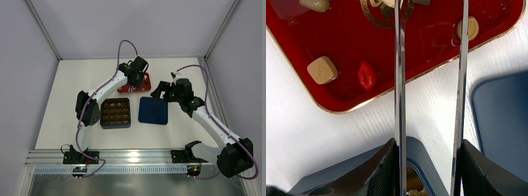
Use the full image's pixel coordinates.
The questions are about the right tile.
### What's the straight-line gap from fingertip to the cream round at x=468, y=28? Roughly is fine.
146 mm

### Give me the depth of the red sweet at x=366, y=74. Roughly is fine.
259 mm

### How far is it from the fingertips to the tan cube at x=321, y=69? Roughly is fine.
174 mm

### Tell me if the tool tip is pointed at the red tray at x=421, y=46 with no more than 40 mm of miss. Answer yes or no.
yes

### For the red sweet at x=366, y=74, what's the left/right correction for the gripper? Roughly is fine.
left by 67 mm

